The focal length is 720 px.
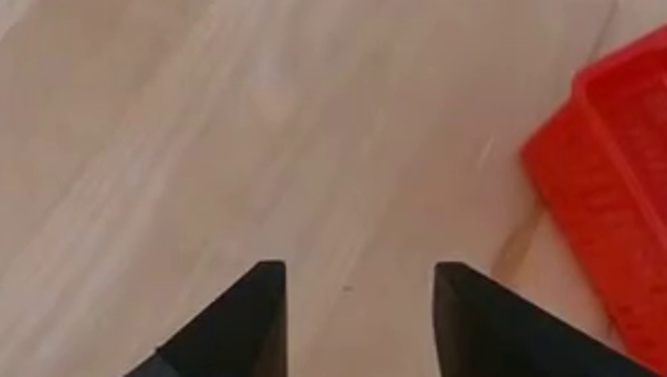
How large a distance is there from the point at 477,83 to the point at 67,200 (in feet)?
0.525

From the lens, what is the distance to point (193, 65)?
0.807ft

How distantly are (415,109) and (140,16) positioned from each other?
10.5cm

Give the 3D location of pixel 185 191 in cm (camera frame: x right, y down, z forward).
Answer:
(-4.9, 0.1, 23.4)

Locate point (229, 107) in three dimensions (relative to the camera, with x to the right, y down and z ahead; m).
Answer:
(-0.036, -0.028, 0.247)

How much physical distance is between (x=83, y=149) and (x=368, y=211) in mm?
99

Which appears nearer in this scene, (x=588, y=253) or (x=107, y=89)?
(x=107, y=89)

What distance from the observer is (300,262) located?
0.242m

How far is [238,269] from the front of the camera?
0.235m

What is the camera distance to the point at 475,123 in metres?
0.280

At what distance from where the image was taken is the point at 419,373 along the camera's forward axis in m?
0.248

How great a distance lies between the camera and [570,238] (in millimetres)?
274

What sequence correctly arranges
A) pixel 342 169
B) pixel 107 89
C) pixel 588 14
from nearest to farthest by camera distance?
pixel 107 89, pixel 342 169, pixel 588 14

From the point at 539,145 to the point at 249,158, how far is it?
0.106 m

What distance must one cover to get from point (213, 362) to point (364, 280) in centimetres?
17.8

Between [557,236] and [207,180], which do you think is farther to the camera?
[557,236]

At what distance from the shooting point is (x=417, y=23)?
282 millimetres

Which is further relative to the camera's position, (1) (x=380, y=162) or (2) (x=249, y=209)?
(1) (x=380, y=162)

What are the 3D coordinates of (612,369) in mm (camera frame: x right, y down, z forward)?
(27, 18, 73)

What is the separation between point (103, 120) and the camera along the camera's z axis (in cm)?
23.1

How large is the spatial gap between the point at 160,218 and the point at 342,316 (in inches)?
2.70

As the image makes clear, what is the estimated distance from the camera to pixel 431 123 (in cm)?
27.3

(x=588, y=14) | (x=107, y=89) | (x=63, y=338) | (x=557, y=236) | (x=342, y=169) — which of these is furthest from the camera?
(x=588, y=14)
